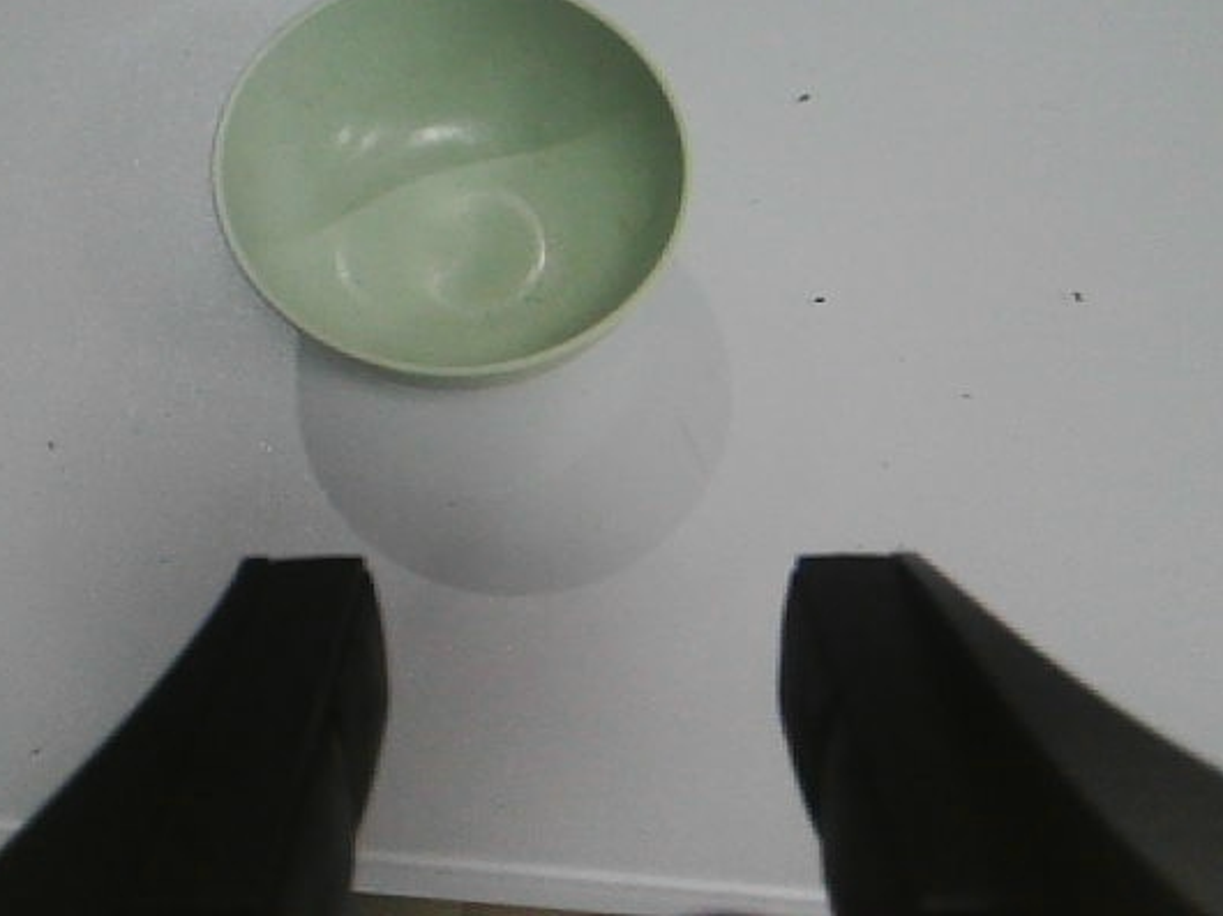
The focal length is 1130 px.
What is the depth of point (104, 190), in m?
0.377
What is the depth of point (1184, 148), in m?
0.413
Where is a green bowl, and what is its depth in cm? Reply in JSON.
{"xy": [453, 155], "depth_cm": 39.2}
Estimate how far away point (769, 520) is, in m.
0.345
